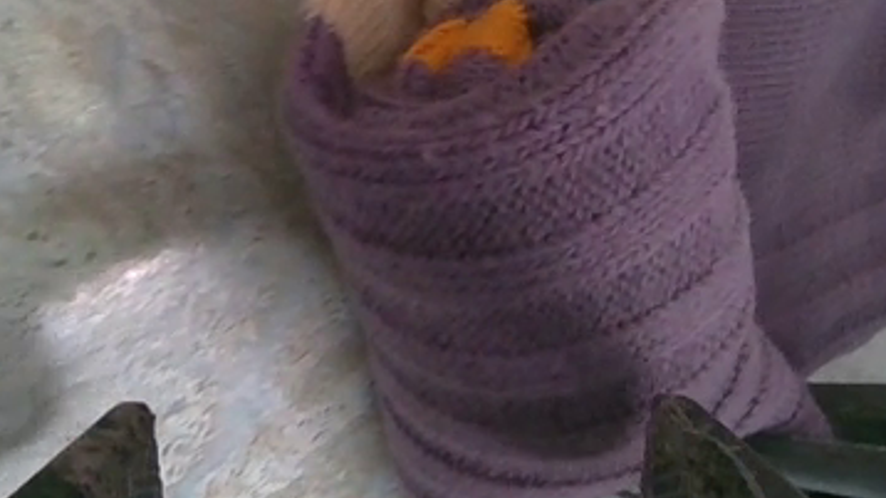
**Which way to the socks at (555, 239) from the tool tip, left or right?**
Right.

